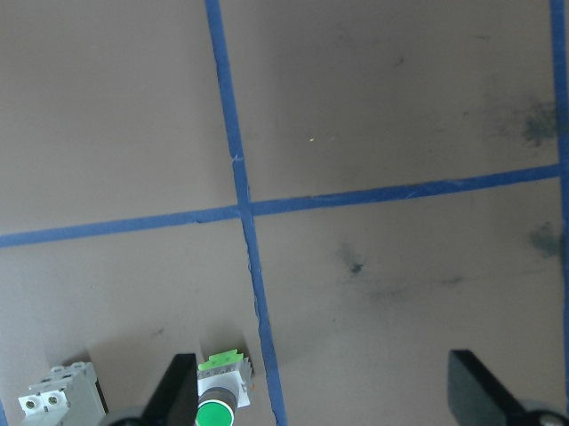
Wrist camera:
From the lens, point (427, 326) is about 0.329 metres away.
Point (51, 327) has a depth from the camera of 0.331 metres.
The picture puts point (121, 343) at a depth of 0.333 metres.
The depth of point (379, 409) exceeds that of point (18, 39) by 0.048 metres.
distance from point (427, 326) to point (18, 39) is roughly 0.376 metres
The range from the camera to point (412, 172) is 0.308 metres.
